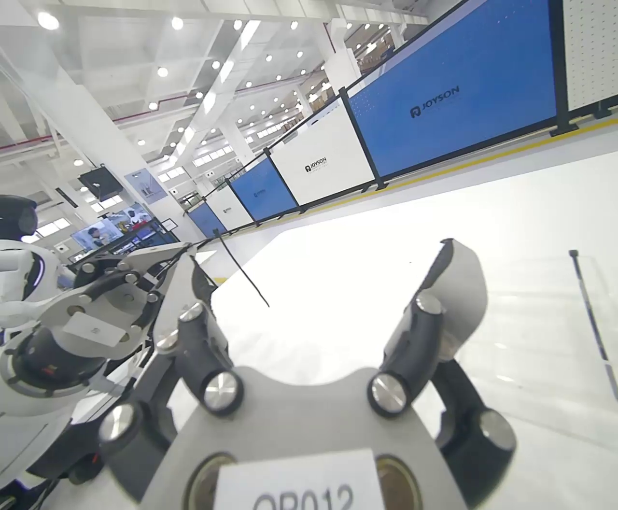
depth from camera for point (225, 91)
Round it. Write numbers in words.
Five hundred sixty-seven centimetres.
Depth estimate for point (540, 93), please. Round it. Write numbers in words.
One hundred forty-nine centimetres.
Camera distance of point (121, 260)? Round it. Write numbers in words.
Eighteen centimetres.
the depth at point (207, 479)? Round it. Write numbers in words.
Five centimetres.
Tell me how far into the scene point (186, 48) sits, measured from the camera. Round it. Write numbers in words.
Four hundred seventy-six centimetres.
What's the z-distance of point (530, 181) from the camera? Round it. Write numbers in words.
Thirty-four centimetres.
